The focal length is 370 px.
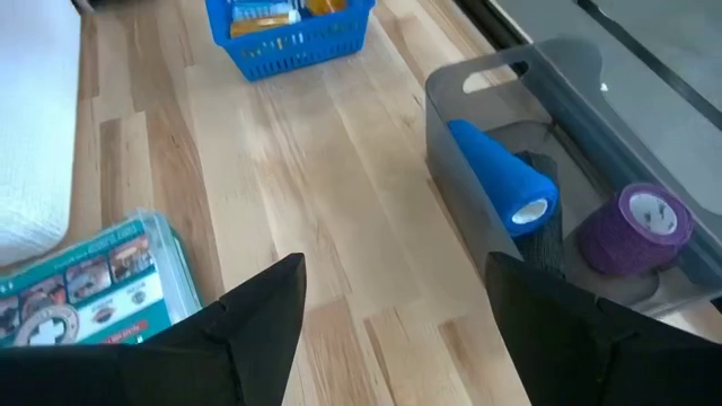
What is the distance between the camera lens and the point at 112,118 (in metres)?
0.364

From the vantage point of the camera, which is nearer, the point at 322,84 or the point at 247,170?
the point at 247,170

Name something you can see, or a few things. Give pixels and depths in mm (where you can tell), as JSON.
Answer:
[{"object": "blue roll", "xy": [499, 177], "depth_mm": 231}, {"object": "gray tray", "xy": [496, 84]}, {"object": "purple roll", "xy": [637, 229], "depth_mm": 225}]

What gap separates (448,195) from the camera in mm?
289

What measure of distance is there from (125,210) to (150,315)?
0.136 meters

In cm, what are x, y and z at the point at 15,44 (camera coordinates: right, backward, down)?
(-29.4, -30.4, -13.3)

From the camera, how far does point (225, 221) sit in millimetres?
303

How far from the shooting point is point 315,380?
242mm

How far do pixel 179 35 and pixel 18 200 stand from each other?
258 millimetres

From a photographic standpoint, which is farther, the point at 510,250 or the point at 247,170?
the point at 247,170

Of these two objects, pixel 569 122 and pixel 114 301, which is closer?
pixel 114 301

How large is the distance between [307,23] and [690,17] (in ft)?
7.320

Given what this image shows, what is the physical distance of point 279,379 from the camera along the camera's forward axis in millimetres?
82

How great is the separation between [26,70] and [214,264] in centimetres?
23.3

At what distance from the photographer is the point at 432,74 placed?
0.261m

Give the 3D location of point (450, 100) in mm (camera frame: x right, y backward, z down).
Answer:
(64, -290, -82)

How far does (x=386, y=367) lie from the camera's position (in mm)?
245

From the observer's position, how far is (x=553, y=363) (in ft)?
0.250
